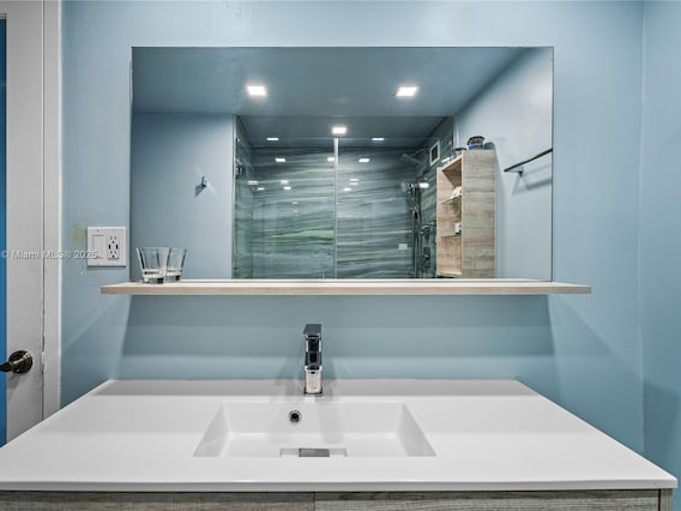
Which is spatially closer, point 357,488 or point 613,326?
point 357,488

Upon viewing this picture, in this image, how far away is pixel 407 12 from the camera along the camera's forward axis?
1312mm

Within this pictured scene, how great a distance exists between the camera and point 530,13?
4.36 ft

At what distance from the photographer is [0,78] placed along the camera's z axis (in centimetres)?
123

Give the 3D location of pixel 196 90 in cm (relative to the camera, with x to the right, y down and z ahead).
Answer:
(-45, -51, 128)

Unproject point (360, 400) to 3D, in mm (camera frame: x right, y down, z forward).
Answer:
(54, 402, 1170)

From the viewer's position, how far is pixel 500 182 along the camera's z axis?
4.36ft

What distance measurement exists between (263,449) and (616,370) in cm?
111

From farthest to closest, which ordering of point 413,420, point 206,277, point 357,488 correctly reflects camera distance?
point 206,277 > point 413,420 > point 357,488

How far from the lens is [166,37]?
129 cm

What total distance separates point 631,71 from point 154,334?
1.70 metres

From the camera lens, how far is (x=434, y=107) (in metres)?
1.30

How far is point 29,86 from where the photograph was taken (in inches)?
48.4

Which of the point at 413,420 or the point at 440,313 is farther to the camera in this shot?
the point at 440,313

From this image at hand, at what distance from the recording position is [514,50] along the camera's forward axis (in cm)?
132

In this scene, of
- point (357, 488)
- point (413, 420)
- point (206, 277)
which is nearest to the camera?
point (357, 488)

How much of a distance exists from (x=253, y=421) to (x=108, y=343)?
1.74ft

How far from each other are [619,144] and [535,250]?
0.42 m

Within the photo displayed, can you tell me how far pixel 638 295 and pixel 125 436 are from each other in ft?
4.91

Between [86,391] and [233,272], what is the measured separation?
22.8 inches

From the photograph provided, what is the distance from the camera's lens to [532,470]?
2.57 feet

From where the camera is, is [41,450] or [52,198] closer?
[41,450]

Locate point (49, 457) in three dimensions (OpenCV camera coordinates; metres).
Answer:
(-0.57, 0.40, 0.81)
